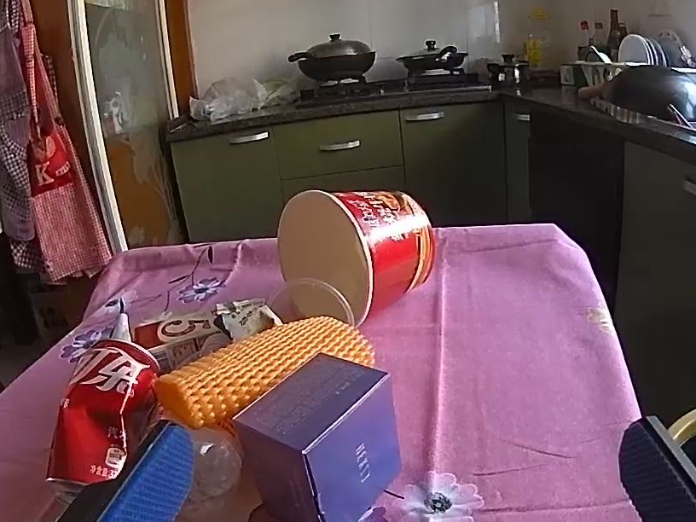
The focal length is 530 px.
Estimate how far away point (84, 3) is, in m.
1.23
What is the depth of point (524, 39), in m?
2.17
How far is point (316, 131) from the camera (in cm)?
183.0
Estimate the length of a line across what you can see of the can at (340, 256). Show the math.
True size: about 16.3 cm
Edges: (278, 256), (434, 258)
Apparent size = sqrt((434 - 278)^2 + (258 - 256)^2) = 156 px
